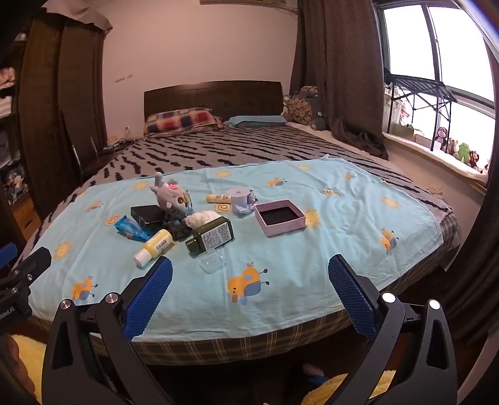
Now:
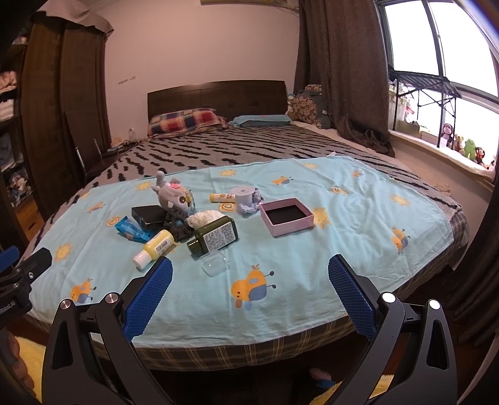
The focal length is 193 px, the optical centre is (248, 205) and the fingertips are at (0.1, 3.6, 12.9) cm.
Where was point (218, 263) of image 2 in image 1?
[215, 261]
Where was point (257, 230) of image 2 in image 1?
[251, 230]
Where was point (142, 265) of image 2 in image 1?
[143, 263]
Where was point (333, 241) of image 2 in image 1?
[324, 241]
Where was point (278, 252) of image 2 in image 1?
[271, 251]
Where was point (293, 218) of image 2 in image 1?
[286, 219]
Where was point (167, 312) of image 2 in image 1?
[167, 307]
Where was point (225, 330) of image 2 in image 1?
[222, 323]
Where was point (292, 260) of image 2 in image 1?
[284, 258]
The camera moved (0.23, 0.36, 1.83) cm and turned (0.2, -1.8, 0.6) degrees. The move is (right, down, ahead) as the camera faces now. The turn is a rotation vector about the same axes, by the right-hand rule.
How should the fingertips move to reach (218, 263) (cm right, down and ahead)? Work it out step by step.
Match in image 1: (215, 261)
Lens distortion: small
With the camera's turn undone = (215, 261) rotated by (-0.2, 1.8, -0.6) degrees = (222, 262)
Parallax in x = 222 - 218 = 4 px, too small to triangulate
Estimated depth ≈ 26.8 cm
Right of the camera ≈ -4.3 cm
Down from the camera ≈ 8.5 cm
Offset = (right, down, depth) - fingertips = (-4.3, 8.5, 26.8) - (0.1, 3.6, 12.9) = (-4.4, 4.9, 13.9) cm
Between the fingers? no
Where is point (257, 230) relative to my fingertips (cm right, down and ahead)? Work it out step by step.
Match in image 1: (251, 230)
Lens distortion: small
With the camera's turn undone = (251, 230) rotated by (-0.2, 1.8, -0.6) degrees = (257, 231)
Parallax in y = 231 - 230 = 1 px, too small to triangulate
Estimated depth ≈ 33.1 cm
Right of the camera = (x - centre x) * depth / focal length = (257 - 248) * 33.1 / 193 = 1.5 cm
Down from the camera = (y - centre y) * depth / focal length = (230 - 205) * 33.1 / 193 = 4.3 cm
Offset = (right, down, depth) - fingertips = (1.5, 4.3, 33.1) - (0.1, 3.6, 12.9) = (1.4, 0.7, 20.2) cm
Between the fingers? no
